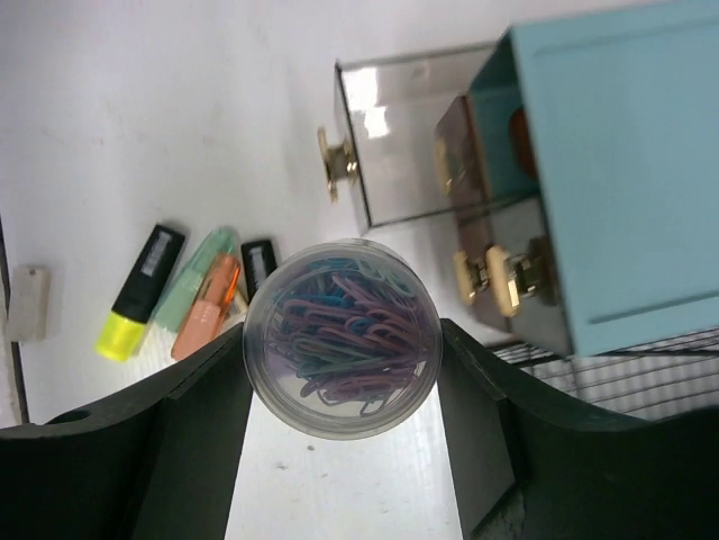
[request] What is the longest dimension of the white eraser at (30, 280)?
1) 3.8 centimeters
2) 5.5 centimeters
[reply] 2
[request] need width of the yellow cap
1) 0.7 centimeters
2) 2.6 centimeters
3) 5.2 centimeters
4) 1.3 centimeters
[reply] 2
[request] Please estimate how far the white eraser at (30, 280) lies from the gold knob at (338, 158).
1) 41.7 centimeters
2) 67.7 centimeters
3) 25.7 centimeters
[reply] 3
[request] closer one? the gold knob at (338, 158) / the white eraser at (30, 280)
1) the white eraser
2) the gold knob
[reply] 2
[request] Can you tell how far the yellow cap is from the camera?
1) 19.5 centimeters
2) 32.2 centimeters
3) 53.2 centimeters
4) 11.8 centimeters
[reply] 2
